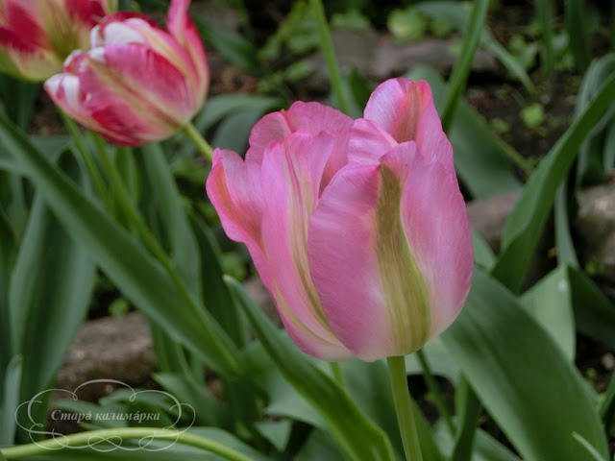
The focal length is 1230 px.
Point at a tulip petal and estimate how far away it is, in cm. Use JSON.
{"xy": [291, 238], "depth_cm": 28.6}
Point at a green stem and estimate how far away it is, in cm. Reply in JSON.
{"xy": [86, 157], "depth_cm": 47.3}
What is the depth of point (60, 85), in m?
0.390
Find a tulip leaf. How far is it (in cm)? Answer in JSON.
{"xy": [47, 296], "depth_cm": 51.2}
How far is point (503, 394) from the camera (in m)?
0.395
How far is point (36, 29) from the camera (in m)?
0.413
